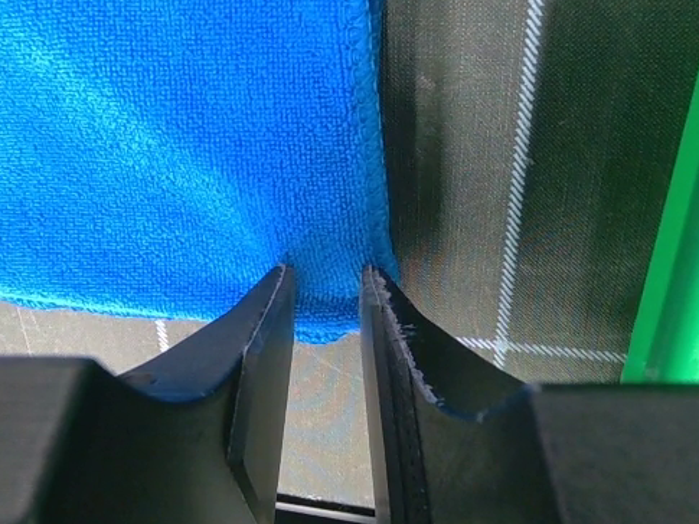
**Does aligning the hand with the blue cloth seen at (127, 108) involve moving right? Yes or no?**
no

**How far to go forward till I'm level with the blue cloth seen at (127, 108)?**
Still 3.0 centimetres.

